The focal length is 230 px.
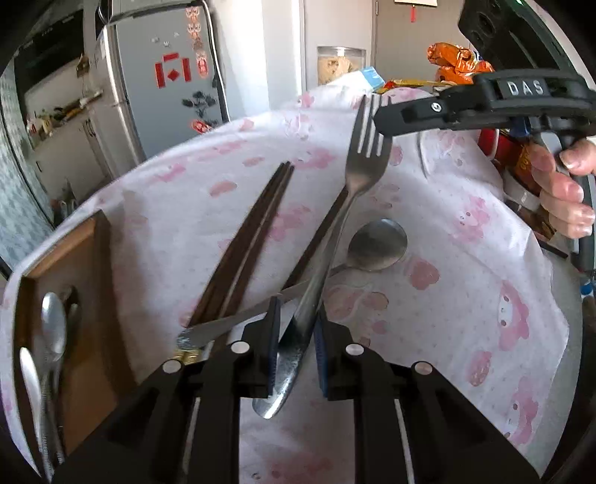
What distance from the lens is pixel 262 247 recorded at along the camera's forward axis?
0.18 metres

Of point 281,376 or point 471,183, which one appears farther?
point 471,183

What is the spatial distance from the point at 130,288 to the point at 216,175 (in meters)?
0.17

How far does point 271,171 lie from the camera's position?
0.837 feet

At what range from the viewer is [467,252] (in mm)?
166

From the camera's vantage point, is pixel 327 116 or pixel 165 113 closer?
pixel 327 116

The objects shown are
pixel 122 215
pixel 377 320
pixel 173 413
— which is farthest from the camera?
pixel 122 215

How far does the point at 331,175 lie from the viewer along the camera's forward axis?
0.805 feet

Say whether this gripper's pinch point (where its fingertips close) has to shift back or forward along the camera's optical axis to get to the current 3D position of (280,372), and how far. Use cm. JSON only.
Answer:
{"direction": "back", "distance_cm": 2.8}

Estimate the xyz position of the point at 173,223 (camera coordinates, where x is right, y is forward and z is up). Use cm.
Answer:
(-12.2, 20.4, 2.3)

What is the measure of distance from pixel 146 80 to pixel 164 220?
67.6 cm

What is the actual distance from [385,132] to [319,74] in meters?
0.37

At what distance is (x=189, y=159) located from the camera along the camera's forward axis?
29.6 centimetres

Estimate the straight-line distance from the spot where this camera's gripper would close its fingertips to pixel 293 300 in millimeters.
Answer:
17

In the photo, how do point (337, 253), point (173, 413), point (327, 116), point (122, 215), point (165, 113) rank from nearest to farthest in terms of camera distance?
point (173, 413), point (337, 253), point (122, 215), point (327, 116), point (165, 113)

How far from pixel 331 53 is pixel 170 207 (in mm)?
391

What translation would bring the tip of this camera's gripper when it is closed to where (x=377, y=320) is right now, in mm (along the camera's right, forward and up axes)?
(52, 5, -13)

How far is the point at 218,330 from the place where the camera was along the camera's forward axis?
0.429ft

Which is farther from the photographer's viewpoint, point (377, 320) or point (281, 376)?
point (377, 320)

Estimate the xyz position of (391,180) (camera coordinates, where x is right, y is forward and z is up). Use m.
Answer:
(0.109, 0.237, 0.075)

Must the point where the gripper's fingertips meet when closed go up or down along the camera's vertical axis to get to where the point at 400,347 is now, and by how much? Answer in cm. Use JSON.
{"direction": "down", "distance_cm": 2.8}

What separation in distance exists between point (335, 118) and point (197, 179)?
0.642 feet

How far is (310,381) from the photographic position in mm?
113

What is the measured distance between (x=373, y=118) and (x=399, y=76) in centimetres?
134.3

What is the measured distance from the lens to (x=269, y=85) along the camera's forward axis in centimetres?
64.4

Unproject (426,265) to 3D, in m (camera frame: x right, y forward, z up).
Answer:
(0.104, 0.161, -0.015)

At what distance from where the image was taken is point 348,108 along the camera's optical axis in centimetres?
28.9
